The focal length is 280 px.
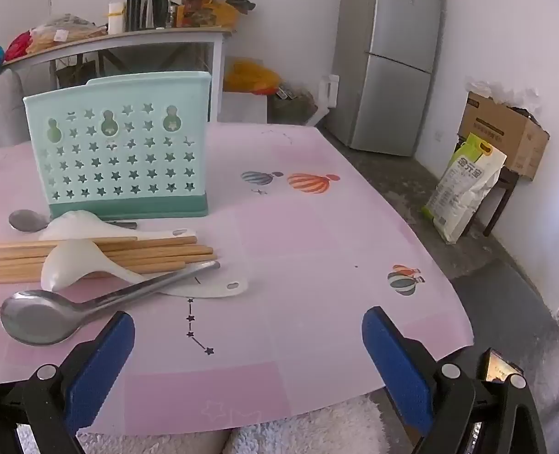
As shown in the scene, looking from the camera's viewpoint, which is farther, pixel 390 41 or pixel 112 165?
pixel 390 41

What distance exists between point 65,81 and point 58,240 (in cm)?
195.9

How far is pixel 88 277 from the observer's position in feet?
0.645

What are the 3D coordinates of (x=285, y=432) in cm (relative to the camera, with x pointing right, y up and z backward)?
(0.8, -12.9, -14.5)

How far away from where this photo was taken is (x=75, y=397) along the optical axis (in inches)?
1.99

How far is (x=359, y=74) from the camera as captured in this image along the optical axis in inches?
69.17

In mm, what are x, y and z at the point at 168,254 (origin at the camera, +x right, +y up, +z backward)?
(-95, -24, -231)

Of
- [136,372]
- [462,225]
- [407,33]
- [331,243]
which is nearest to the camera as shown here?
[136,372]

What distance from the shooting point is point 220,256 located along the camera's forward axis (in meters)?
0.250

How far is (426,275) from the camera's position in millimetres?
275

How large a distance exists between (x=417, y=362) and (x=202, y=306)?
164mm

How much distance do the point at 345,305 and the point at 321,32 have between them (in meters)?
2.450

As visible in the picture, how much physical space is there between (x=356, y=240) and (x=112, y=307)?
24.7 centimetres

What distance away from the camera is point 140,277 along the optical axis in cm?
20.1

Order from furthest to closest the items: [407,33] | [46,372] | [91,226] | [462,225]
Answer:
[407,33], [462,225], [91,226], [46,372]

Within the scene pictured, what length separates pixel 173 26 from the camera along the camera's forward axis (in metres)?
1.168

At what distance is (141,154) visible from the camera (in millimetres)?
239

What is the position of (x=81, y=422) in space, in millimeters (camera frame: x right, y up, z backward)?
(-52, -54, -49)

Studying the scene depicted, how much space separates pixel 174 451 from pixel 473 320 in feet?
1.211

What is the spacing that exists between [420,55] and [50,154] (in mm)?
2265

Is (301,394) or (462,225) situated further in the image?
(462,225)

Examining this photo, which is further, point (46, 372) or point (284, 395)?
point (284, 395)

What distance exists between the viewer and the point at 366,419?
0.507ft
